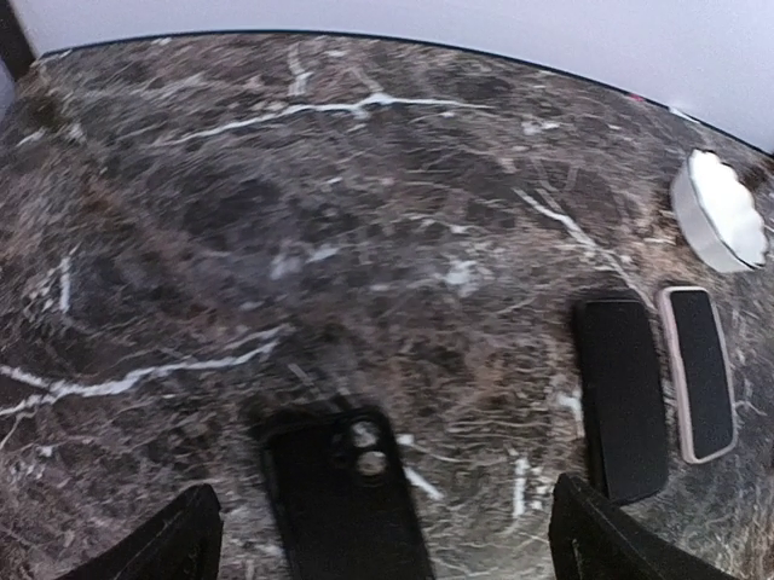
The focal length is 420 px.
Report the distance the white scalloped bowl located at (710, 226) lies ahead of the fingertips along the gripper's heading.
233 mm
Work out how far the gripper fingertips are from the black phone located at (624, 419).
232 mm
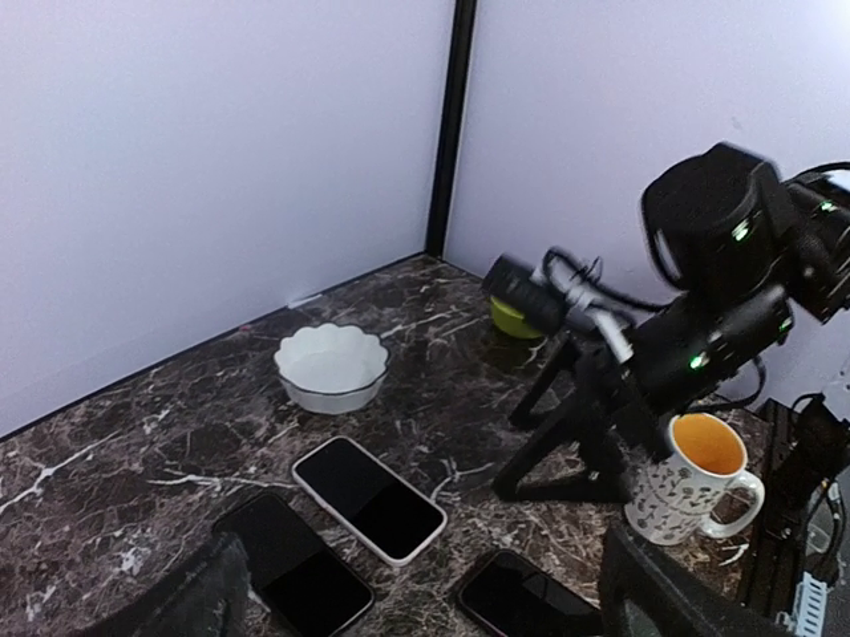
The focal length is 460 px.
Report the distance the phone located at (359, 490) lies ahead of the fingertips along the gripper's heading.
250 mm
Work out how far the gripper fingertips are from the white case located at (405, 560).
307 mm
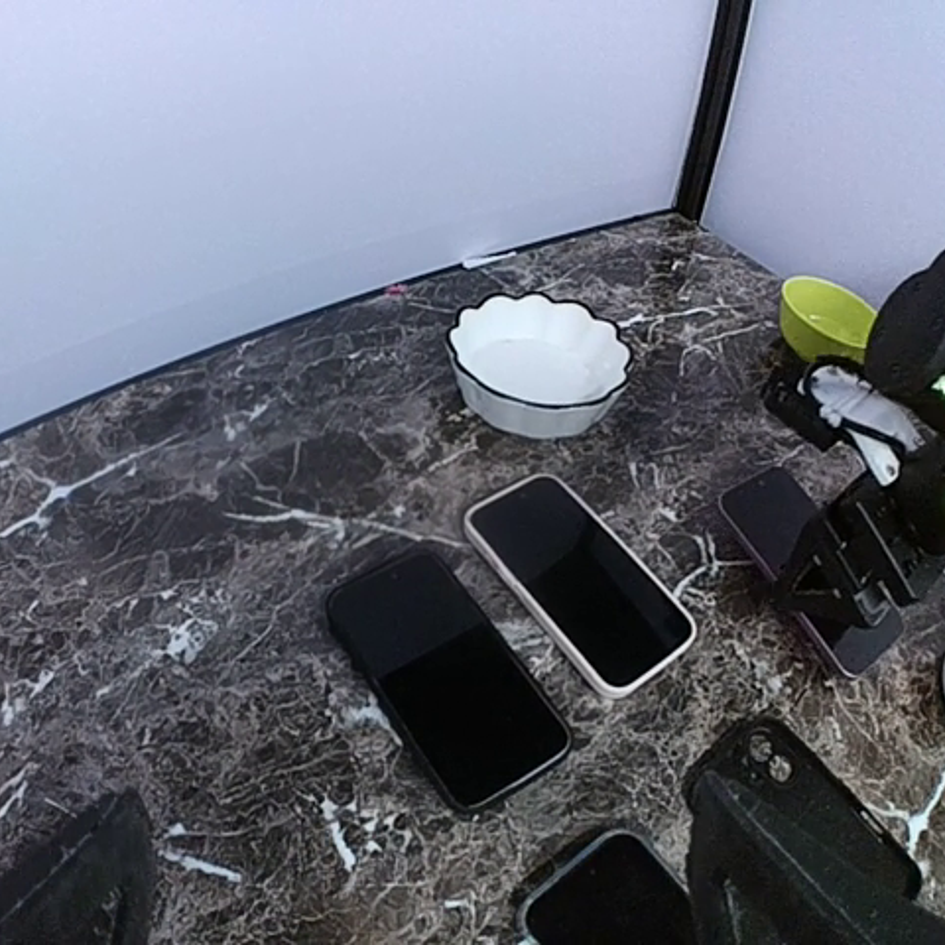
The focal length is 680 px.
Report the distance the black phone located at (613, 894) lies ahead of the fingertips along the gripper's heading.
101 mm
